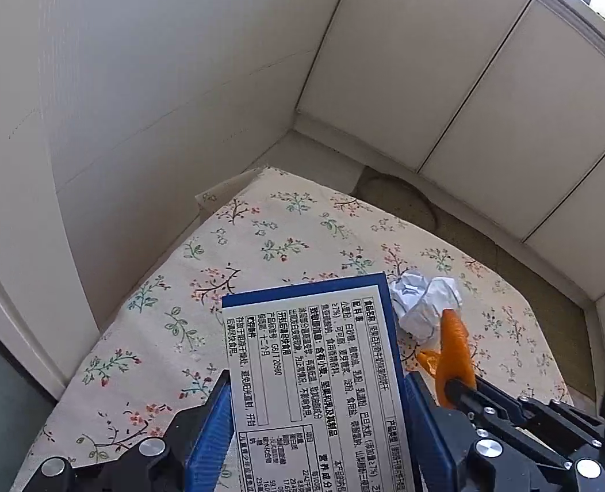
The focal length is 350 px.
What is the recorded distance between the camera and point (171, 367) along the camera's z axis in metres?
0.263

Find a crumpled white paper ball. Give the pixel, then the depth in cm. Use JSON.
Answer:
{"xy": [424, 300], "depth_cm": 30.8}

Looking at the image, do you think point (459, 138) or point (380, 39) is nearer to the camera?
point (380, 39)

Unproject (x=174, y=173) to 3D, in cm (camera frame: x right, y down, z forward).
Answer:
(-20.6, -12.1, 54.1)

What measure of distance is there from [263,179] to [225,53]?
0.224 metres

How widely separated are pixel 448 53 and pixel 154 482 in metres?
0.932

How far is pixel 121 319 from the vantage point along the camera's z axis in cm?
28.4

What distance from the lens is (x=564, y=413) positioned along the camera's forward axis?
15.8 cm

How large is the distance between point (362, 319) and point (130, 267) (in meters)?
0.522

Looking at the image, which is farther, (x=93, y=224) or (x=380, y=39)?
(x=380, y=39)

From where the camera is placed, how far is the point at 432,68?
769 millimetres

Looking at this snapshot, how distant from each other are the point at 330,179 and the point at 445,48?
47.7cm

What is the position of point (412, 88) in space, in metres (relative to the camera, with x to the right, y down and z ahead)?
(0.273, -0.415, 0.824)

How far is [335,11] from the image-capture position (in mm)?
762

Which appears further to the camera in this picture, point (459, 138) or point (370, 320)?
point (459, 138)

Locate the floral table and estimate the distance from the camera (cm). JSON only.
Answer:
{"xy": [266, 239], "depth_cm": 38.9}

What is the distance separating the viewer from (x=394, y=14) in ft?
2.343

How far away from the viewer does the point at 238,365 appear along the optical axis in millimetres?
107

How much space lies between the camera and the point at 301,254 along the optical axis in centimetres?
38.7

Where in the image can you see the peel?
(456,346)
